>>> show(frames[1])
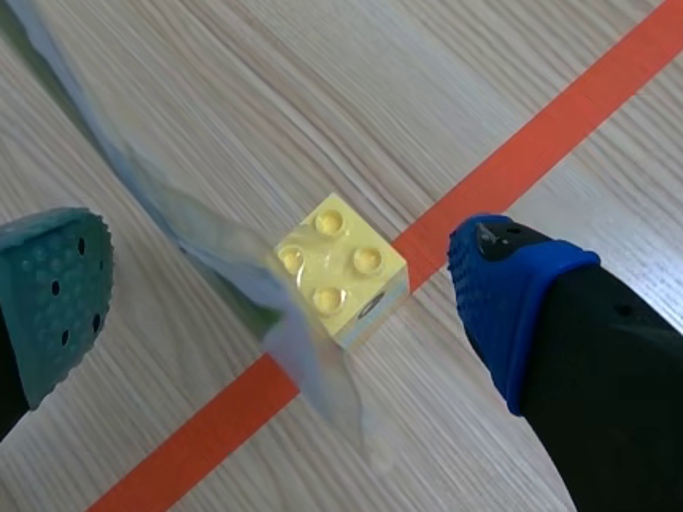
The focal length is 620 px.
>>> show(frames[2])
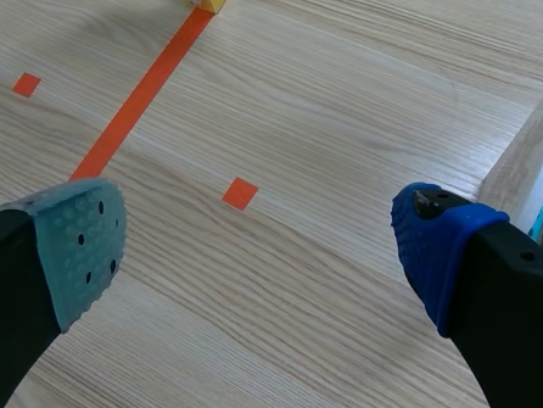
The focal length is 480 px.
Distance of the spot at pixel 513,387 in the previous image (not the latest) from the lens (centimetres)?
I'd estimate 11.4cm.
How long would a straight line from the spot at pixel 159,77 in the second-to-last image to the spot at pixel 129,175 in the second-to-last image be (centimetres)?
About 4.8cm apart.
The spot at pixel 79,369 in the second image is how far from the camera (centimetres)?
Approximately 32.4cm.
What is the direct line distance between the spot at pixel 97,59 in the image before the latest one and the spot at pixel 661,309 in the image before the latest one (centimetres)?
approx 26.4cm
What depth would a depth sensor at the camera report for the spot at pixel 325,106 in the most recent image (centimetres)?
It's about 35.5cm away.
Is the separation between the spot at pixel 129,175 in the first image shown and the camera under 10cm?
no
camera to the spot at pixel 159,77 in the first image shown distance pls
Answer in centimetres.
27.8cm.
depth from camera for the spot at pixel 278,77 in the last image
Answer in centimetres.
Approximately 37.1cm.
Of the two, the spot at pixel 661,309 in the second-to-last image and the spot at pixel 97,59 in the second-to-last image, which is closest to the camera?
Should be the spot at pixel 661,309 in the second-to-last image.
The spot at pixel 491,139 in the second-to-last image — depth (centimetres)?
The depth is 25.3cm.
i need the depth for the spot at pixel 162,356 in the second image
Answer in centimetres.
The spot at pixel 162,356 in the second image sits about 31.7cm away.
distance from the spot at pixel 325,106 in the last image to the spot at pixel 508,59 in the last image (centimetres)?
Close to 14.2cm.
